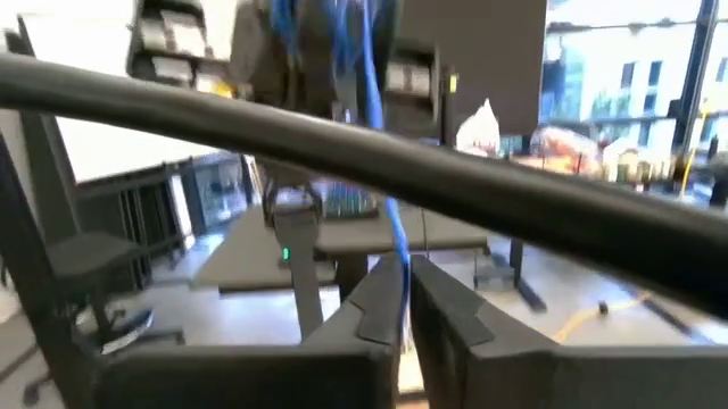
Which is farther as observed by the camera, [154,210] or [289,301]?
[154,210]

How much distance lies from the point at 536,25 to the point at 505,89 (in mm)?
546

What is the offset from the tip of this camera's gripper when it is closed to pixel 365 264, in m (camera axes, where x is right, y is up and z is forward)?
(-0.023, -0.123, 0.779)

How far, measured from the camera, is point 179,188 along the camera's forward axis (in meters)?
2.95

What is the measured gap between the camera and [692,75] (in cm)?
324.9

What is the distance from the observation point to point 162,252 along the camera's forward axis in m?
2.97

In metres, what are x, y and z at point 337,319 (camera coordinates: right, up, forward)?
(-0.006, -0.021, 0.066)

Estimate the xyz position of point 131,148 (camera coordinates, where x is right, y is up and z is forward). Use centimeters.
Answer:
(-153.4, 36.8, 233.2)

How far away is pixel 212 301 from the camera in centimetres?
243.3

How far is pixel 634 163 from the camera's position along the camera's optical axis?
1.92 m

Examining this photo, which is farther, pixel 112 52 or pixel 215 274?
pixel 112 52

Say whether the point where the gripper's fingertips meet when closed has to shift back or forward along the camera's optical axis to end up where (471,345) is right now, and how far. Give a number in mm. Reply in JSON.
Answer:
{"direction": "back", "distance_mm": 51}

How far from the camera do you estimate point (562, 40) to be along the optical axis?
10.332 feet

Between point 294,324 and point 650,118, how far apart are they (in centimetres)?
357.5

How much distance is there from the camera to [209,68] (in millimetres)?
210

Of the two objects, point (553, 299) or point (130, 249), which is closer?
point (130, 249)

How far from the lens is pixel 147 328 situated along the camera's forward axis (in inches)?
79.54

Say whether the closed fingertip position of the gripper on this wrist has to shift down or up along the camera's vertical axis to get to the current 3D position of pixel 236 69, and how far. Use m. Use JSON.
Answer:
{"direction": "up", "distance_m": 0.093}

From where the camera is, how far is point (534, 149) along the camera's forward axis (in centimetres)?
237.3

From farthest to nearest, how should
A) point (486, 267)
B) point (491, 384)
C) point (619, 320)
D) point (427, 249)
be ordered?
point (486, 267)
point (619, 320)
point (427, 249)
point (491, 384)

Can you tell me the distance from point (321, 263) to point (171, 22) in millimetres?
729

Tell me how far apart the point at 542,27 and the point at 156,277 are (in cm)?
363.3

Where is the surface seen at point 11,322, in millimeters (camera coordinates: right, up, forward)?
(-2279, -739, 2312)

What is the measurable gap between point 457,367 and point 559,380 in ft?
0.10

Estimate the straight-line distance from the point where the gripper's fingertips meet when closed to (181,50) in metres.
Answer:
0.18

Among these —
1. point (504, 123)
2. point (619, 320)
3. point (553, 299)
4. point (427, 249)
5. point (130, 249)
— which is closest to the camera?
point (427, 249)

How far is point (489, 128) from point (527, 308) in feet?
4.69
